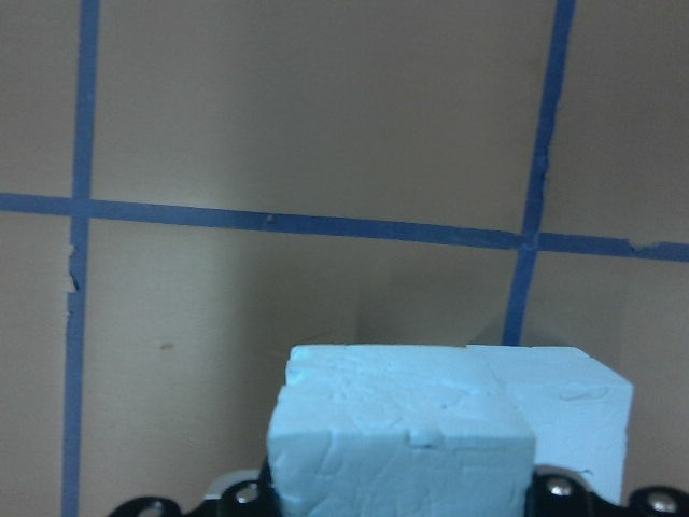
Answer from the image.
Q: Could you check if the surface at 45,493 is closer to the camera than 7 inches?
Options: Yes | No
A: No
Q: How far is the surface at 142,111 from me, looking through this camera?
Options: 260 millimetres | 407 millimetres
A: 260 millimetres
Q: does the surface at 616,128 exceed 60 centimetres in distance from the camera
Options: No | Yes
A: No
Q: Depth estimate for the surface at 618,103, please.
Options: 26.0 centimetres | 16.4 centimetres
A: 26.0 centimetres
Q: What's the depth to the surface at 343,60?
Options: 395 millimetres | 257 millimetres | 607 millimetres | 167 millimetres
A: 257 millimetres
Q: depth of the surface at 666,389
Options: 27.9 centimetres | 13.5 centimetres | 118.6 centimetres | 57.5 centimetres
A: 27.9 centimetres
